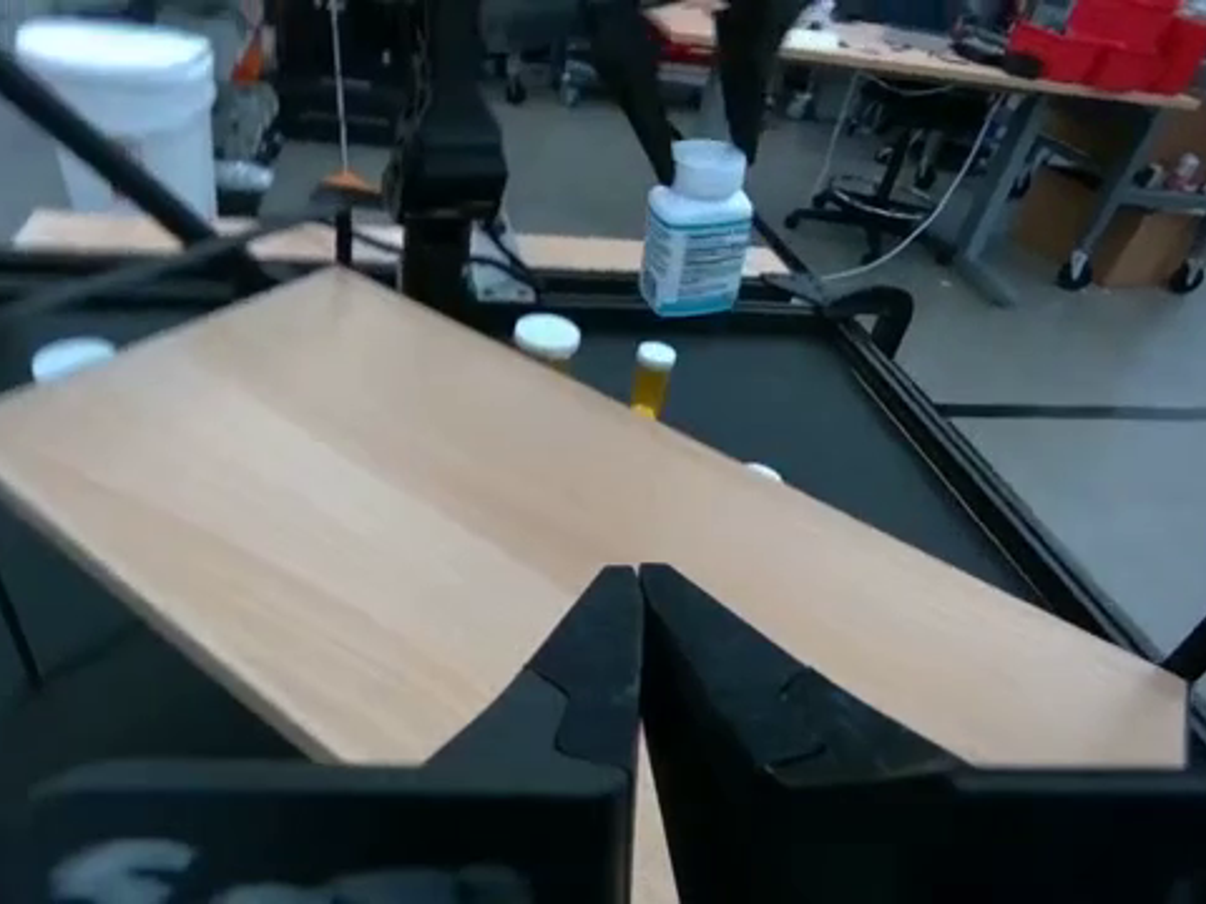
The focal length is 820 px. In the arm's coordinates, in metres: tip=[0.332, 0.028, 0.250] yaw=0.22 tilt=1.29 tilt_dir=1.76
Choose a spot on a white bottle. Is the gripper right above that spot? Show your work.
White bottle: pixel (697, 227)
Spot straight below the gripper: below the image
Offset right in the image ≈ 0.067 m
Offset up in the image ≈ 0.315 m
Image right, in the arm's axes = (cos(yaw), sin(yaw)) = (cos(0.22), sin(0.22)) = (0.976, 0.218)
Image up, in the arm's axes = (-sin(yaw), cos(yaw)) = (-0.218, 0.976)
Move = offset right × image right + offset up × image up = 0.067 × (0.976, 0.218) + 0.315 × (-0.218, 0.976) = (-0.003, 0.322) m
Target = tip + move = (0.332, 0.028) + (-0.003, 0.322) = (0.329, 0.350) m
Length of the move = √((-0.003)² + 0.322²) = 0.322 m
Lined up (within 0.02 m)? 0.322 ≥ 0.02, so no
